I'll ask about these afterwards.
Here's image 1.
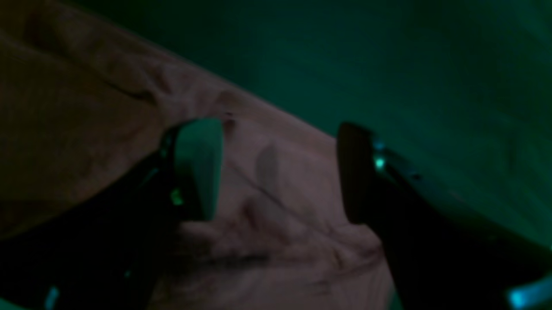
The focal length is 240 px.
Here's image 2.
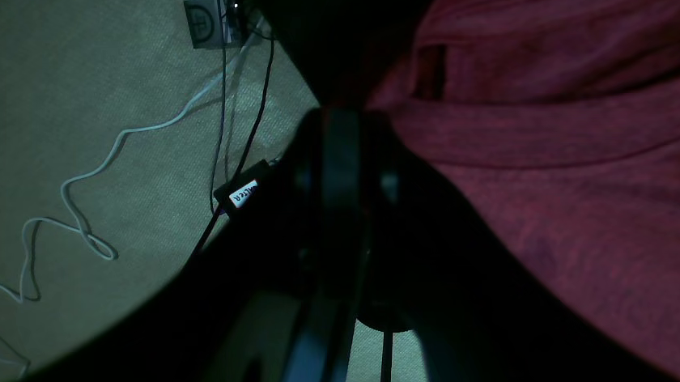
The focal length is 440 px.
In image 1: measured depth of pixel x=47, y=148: 146 mm.
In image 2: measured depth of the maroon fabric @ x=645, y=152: 167 mm.
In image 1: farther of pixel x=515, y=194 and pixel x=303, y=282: Pixel x=515, y=194.
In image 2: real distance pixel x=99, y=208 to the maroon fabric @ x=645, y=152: 1195 mm.
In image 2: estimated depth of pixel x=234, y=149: 1024 mm.
